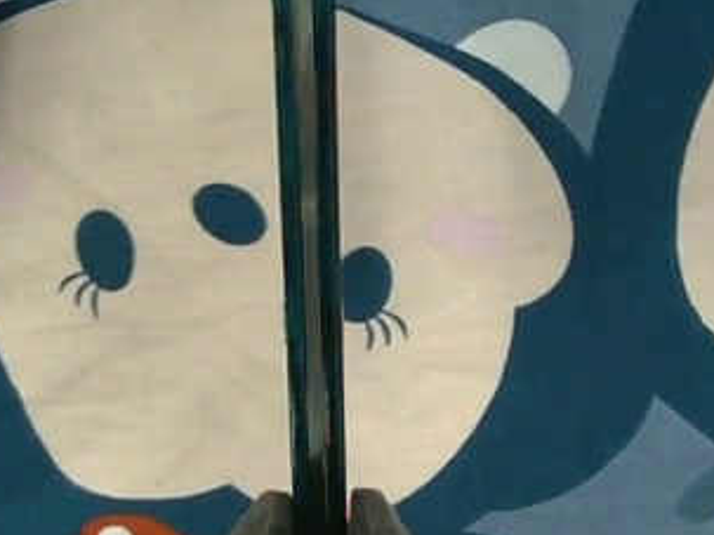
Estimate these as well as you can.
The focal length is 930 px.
**Question:** The point at (507, 399) is how far from the camera (centimetres)? Tell me briefly.
**Answer:** I'd estimate 20.8 cm.

**Question:** What's the camera's distance to the point at (173, 430) (centimetres)? Tell me briefly.
**Answer:** The depth is 21.8 cm.

**Question:** From the camera, how far is the point at (359, 364) (centimetres)? Tell me briefly.
**Answer:** I'd estimate 20.6 cm.

**Question:** what depth is the point at (672, 293) at
In centimetres, please. Tell me briefly.
**Answer:** 19.2 cm.

**Question:** what depth is the point at (222, 201) at
In centimetres, please. Tell me briefly.
**Answer:** 19.0 cm from the camera.

